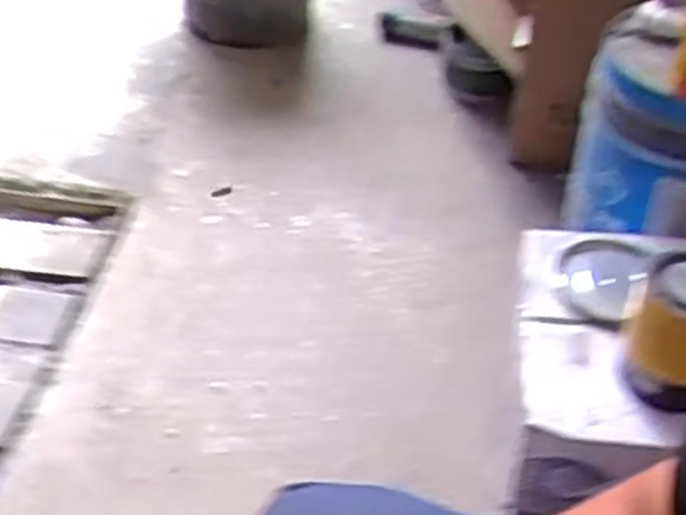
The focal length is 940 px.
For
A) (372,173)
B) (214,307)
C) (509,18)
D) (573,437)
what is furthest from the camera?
(509,18)

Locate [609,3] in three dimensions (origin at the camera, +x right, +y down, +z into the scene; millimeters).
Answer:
(460, -437, 1620)

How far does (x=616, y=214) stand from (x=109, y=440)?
751 millimetres

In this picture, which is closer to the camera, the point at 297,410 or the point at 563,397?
the point at 563,397

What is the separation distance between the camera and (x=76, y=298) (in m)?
1.388

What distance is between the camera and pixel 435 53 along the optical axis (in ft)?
6.206

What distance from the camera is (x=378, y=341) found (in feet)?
4.370

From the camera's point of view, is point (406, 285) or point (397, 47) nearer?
point (406, 285)

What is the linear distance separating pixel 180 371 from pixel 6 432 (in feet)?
0.773

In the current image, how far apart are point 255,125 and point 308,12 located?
0.753 metres

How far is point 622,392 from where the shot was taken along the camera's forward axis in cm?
103.2

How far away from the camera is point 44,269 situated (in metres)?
1.422

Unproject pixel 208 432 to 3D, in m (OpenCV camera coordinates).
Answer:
(-0.173, 0.225, 1.209)

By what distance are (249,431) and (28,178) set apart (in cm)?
69.1

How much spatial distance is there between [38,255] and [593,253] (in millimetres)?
821

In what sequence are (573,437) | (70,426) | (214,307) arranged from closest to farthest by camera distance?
(573,437) → (70,426) → (214,307)

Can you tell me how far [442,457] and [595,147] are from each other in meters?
0.480

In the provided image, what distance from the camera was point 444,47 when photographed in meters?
1.890

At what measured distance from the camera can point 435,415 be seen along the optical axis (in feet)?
4.092

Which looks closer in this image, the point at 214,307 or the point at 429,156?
the point at 214,307

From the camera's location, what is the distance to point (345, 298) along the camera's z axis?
1421mm

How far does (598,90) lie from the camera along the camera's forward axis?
1.287 m

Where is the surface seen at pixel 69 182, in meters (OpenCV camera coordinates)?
(-0.472, -0.129, 1.621)
